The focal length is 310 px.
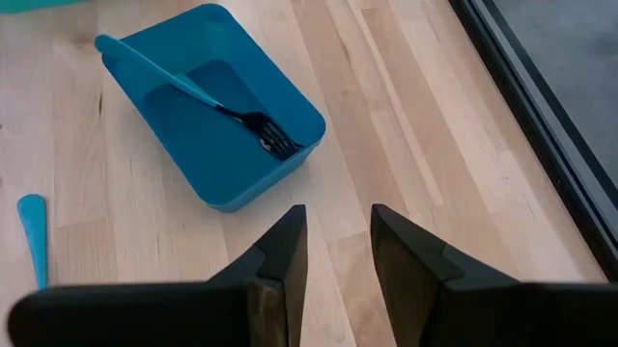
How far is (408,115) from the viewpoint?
377mm

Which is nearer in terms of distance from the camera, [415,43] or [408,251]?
[408,251]

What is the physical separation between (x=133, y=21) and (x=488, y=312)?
45.2 centimetres

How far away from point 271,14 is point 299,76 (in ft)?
0.34

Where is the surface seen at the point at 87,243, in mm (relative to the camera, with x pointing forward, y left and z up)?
(276, 196, -63)

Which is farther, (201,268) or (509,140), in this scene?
(509,140)

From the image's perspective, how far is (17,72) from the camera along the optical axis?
1.077ft

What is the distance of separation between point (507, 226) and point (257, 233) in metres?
0.27

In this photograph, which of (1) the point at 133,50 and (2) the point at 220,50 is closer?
(1) the point at 133,50

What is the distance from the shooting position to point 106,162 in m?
0.31

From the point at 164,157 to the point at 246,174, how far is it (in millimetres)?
84

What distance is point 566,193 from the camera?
360 millimetres

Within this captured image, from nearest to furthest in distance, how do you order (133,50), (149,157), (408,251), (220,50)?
(408,251), (133,50), (149,157), (220,50)

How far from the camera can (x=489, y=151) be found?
14.72 inches

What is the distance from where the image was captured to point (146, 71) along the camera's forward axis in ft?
0.99

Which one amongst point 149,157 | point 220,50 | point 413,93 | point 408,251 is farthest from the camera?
point 413,93

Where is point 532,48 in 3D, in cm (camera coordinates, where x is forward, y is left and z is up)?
(171.9, -124.6, 68.7)

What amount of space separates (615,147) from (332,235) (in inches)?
76.14

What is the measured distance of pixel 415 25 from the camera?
43.6 cm

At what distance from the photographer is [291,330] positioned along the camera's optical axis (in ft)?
0.23

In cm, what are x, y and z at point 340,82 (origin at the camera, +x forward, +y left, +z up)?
(38.1, -4.0, 11.0)

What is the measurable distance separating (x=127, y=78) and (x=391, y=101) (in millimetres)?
287

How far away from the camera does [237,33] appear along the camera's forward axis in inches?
12.52
